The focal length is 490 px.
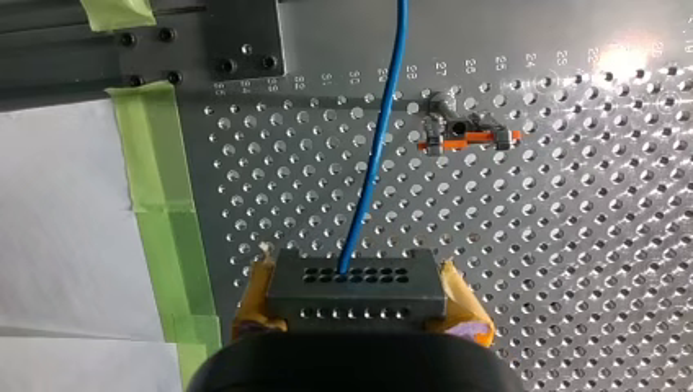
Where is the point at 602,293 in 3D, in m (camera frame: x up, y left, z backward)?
(-0.063, -0.193, -0.376)

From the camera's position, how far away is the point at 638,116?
1.105 ft

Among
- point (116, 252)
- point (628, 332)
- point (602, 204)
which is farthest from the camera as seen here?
point (116, 252)

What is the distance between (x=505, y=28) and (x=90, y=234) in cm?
35.6

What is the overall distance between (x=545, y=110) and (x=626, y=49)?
0.062 meters

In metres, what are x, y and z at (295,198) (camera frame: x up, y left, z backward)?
(0.009, 0.041, -0.379)

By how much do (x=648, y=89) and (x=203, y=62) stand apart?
1.008 feet

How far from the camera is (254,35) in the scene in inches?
13.55

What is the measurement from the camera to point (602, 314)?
1.250ft

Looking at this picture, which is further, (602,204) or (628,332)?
(628,332)

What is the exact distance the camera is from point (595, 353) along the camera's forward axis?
391mm

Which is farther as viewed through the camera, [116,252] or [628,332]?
[116,252]

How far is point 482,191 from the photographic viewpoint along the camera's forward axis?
36.2 centimetres

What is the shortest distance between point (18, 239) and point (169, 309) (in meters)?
0.141

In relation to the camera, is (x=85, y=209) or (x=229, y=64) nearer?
(x=229, y=64)

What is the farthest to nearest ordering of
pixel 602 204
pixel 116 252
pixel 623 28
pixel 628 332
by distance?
pixel 116 252
pixel 628 332
pixel 602 204
pixel 623 28

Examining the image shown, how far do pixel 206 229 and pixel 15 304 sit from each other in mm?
203

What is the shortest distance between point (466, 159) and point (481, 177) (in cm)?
1.7

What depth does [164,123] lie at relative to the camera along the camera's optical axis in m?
0.373

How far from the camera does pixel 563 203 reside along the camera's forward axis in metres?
0.359

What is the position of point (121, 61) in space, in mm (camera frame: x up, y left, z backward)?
(109, 166, -363)

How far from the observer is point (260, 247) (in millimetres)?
395

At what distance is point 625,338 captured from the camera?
0.385 metres
